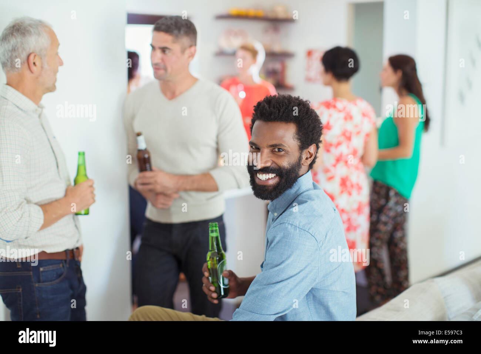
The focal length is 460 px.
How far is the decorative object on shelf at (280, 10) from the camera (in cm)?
476.6
